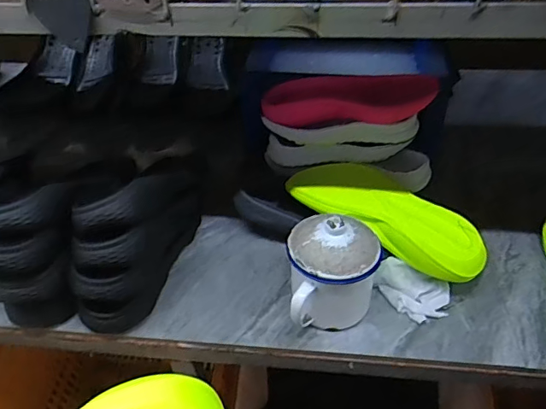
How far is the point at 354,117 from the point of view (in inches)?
27.40

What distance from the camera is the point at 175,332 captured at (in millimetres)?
591

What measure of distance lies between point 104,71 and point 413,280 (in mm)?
797

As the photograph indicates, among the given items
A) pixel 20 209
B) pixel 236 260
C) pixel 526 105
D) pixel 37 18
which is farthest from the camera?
pixel 526 105

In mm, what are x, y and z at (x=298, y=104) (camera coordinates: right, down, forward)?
(38, -148, 707)

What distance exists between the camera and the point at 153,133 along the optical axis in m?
1.051

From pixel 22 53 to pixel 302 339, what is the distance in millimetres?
1096

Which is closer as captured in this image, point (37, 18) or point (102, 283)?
point (37, 18)

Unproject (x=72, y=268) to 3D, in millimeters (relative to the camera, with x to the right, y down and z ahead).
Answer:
(-233, 74, 551)

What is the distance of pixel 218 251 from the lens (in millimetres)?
701

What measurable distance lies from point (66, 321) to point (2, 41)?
92.4 cm

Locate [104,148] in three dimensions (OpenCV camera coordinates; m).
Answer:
(-0.381, -0.126, 1.069)

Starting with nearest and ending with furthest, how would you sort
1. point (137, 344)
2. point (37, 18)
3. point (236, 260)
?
point (37, 18)
point (137, 344)
point (236, 260)

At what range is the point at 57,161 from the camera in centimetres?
106.7

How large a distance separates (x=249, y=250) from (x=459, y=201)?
1.216ft

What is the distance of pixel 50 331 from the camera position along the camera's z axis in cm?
59.7

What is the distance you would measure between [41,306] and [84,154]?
559 mm

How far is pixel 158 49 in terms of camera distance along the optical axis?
1.066 m

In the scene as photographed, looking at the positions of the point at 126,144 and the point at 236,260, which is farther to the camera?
the point at 126,144

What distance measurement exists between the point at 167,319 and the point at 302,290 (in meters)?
0.189

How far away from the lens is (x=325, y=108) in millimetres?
701

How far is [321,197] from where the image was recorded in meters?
0.652

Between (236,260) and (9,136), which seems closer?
(236,260)
